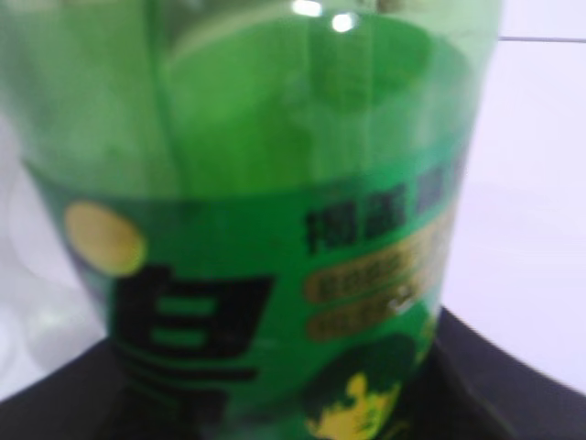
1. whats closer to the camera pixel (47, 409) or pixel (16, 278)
Pixel (47, 409) is the nearer one.
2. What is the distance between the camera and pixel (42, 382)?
0.069m from the camera.
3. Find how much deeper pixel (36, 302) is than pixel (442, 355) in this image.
By about 0.139m.
